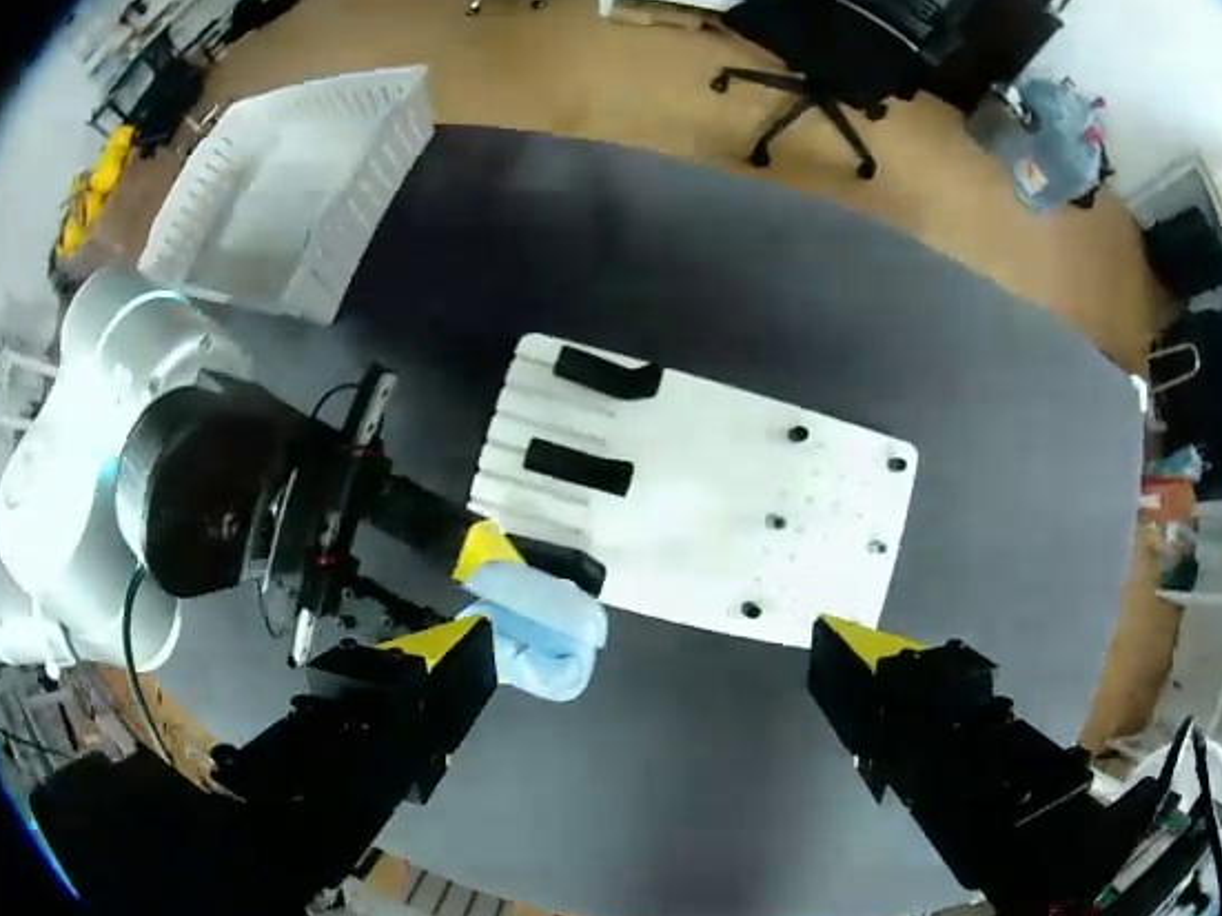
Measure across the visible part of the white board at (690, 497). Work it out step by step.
True size ≈ 15.8 cm
Edge pixels: (656, 617), (723, 387)
Size in the image = √((723 − 656)² + (617 − 387)²) = 240 px
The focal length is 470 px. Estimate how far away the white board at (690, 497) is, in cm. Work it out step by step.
Distance = focal length × true size ÷ size in the image = 470 × 15.8 ÷ 240 = 30.9 cm
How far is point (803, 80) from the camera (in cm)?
107.6
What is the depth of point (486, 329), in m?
0.312
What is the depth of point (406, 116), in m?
0.272
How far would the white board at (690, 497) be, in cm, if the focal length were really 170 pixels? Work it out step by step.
Distance = focal length × true size ÷ size in the image = 170 × 15.8 ÷ 240 = 11.2 cm
